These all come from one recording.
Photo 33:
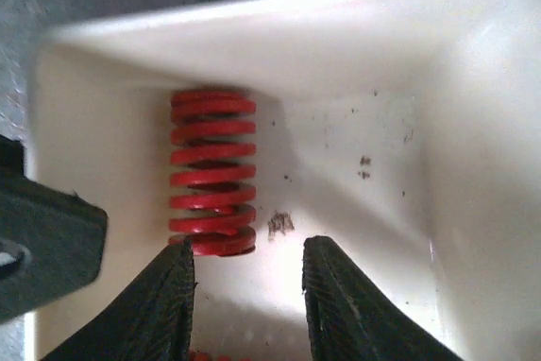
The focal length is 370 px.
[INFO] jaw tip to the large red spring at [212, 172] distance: 3cm
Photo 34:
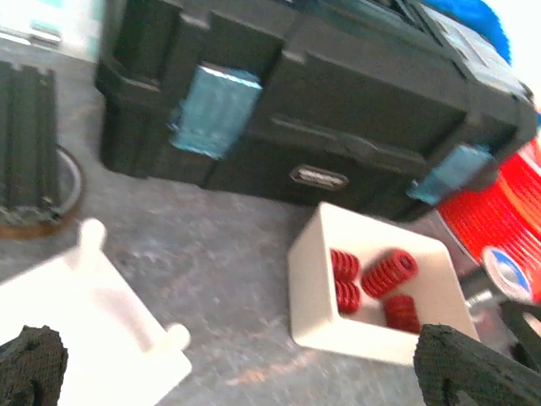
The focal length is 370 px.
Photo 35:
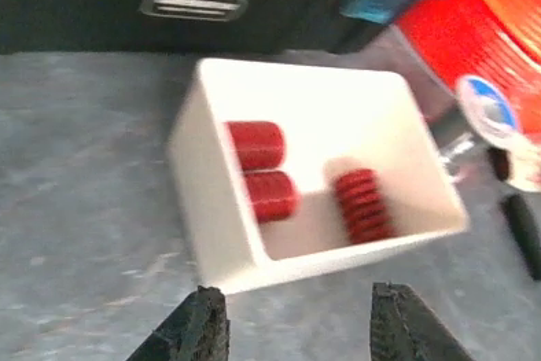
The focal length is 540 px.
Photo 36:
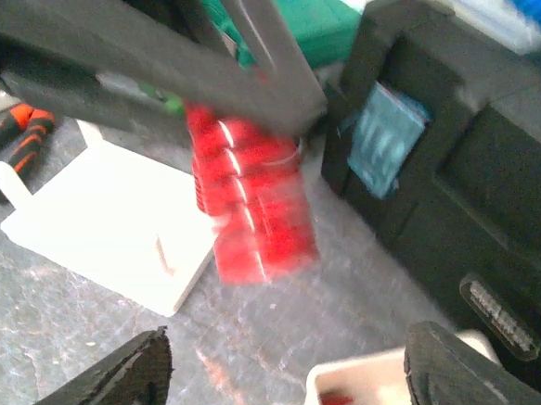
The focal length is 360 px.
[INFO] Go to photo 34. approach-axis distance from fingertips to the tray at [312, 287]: 19cm
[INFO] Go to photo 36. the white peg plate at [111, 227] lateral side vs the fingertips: left
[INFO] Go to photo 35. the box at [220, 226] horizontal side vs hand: left
